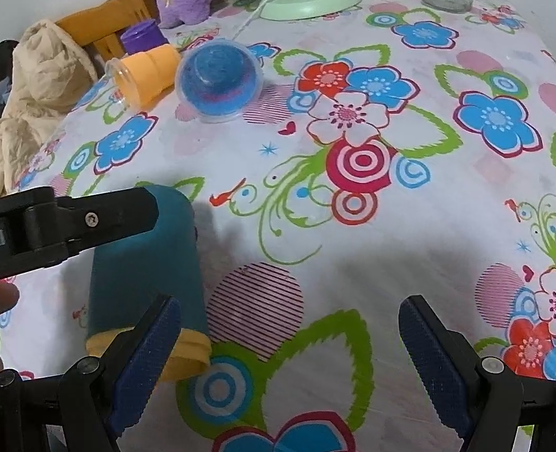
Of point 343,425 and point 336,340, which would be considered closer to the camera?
point 343,425

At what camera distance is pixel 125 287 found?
143 millimetres

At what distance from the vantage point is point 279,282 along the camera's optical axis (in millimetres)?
185

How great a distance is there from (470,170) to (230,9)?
0.545 m

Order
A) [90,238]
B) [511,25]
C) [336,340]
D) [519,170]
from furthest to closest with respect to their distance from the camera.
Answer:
[511,25], [519,170], [336,340], [90,238]

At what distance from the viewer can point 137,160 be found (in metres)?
0.290

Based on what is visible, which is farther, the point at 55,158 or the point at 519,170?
the point at 55,158

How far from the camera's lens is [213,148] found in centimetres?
26.8

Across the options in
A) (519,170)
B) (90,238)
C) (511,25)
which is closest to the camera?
(90,238)

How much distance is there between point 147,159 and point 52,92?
595mm

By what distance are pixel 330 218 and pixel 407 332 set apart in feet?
0.344

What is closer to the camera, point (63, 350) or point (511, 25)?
point (63, 350)

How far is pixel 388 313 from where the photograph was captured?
159mm

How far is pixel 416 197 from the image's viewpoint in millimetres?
192

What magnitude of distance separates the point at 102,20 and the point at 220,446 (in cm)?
86.4

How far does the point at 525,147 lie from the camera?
0.189 meters

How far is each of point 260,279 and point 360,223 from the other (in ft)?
0.229

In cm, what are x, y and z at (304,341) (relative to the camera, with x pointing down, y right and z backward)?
(6.1, 1.4, -16.2)

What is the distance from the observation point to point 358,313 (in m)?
0.163

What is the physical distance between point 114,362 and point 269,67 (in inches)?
13.04

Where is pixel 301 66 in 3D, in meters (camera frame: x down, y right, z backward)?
(-0.170, 0.025, -0.312)

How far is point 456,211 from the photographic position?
0.588 ft

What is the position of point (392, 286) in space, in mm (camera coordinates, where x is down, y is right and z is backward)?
(34, 62, -166)
